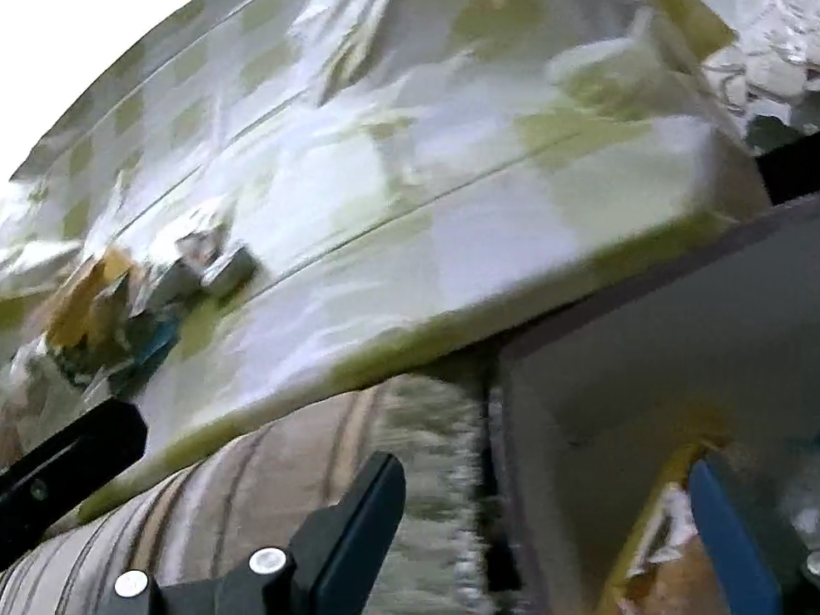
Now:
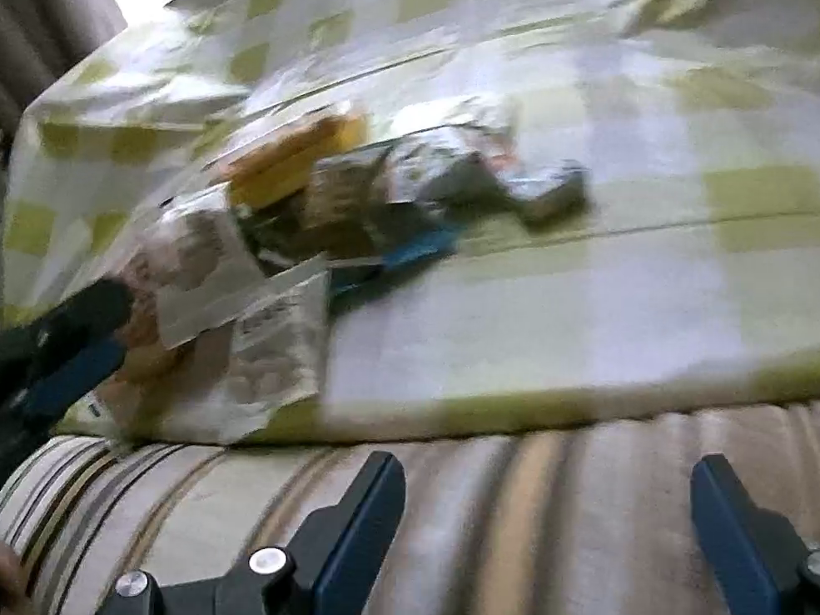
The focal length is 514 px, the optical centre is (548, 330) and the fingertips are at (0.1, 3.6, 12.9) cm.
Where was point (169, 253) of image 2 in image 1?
[19, 394]
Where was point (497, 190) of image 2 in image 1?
[197, 282]
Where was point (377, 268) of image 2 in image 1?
[133, 367]
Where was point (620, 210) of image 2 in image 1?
[275, 267]
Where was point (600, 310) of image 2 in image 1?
[250, 353]
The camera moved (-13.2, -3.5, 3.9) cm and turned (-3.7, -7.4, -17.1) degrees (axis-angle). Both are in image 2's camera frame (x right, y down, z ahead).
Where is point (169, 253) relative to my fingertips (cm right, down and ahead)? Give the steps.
Same point in image 1: (19, 394)
Lens distortion: too large to triangulate
Estimated depth: about 20.4 cm
Right of the camera: about -19.0 cm
Down from the camera: about -3.8 cm
Offset = (right, down, depth) - fingertips = (-19.0, -3.8, 20.4) - (0.1, 3.6, 12.9) = (-19.1, -7.4, 7.5) cm
Between the fingers? no
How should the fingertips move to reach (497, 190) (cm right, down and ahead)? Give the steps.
Same point in image 1: (197, 282)
Lens distortion: too large to triangulate
Estimated depth: about 24.2 cm
Right of the camera: about -2.5 cm
Down from the camera: about -6.8 cm
Offset = (right, down, depth) - fingertips = (-2.5, -6.8, 24.2) - (0.1, 3.6, 12.9) = (-2.6, -10.4, 11.3) cm
Between the fingers? no
